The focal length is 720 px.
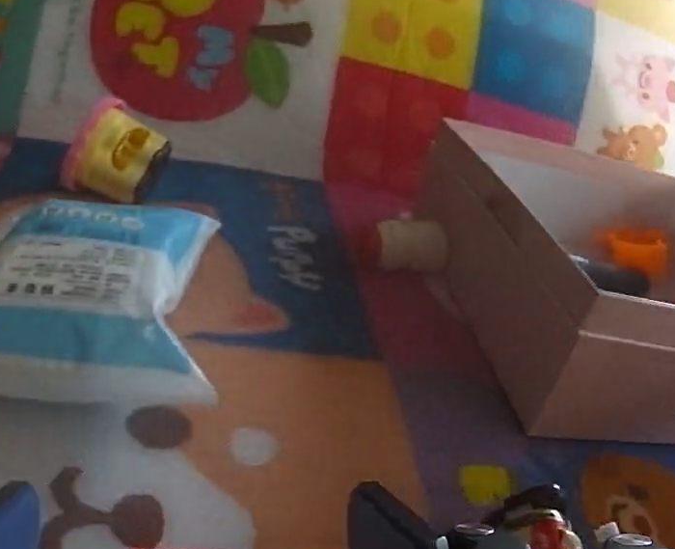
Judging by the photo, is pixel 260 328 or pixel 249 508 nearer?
pixel 249 508

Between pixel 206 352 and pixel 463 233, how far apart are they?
0.507ft

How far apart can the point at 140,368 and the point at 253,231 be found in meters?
0.173

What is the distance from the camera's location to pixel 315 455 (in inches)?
9.69

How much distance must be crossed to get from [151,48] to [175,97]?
0.037 m

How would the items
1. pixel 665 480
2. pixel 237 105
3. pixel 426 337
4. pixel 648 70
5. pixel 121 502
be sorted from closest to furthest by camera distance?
pixel 121 502
pixel 665 480
pixel 426 337
pixel 237 105
pixel 648 70

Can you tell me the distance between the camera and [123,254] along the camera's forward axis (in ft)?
0.806

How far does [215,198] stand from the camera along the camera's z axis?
408 millimetres

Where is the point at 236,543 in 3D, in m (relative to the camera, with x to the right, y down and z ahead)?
(-0.028, 0.080, 0.203)

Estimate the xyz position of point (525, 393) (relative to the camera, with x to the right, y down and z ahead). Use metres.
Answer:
(0.079, 0.047, 0.290)

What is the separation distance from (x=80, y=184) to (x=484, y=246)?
21.1 cm

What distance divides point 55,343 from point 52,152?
0.234m

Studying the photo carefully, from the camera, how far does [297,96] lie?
476 millimetres

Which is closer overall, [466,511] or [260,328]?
[466,511]

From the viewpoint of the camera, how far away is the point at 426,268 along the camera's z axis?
379 millimetres

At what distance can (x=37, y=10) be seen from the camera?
16.65 inches

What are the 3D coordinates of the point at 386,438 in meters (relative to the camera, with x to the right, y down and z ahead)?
(0.019, 0.060, 0.264)

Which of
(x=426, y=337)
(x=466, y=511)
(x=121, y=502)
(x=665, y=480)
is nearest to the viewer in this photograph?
(x=121, y=502)

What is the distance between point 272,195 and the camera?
0.433 m

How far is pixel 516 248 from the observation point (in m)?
0.315

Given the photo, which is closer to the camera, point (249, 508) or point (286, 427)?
point (249, 508)

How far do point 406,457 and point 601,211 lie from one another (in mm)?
277

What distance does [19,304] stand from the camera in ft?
0.715
